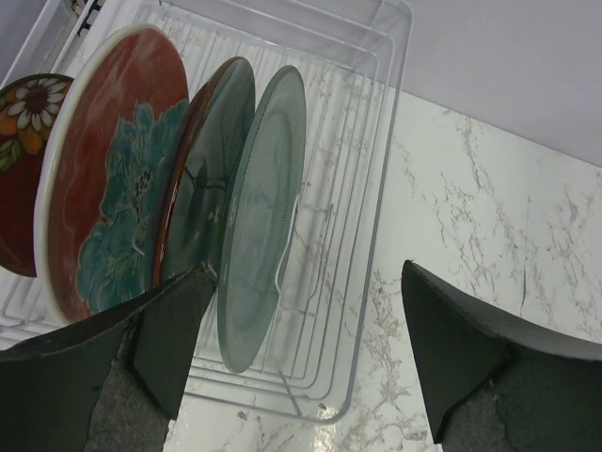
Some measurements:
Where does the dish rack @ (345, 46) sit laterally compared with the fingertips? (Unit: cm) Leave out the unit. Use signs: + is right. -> 5.0
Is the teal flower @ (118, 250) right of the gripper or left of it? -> left
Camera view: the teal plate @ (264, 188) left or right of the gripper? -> left
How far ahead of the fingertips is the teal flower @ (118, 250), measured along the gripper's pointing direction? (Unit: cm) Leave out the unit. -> 8.6
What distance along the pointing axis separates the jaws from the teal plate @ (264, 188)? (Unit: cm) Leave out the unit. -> 10.3
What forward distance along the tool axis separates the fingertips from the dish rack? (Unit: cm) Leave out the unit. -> 37.4
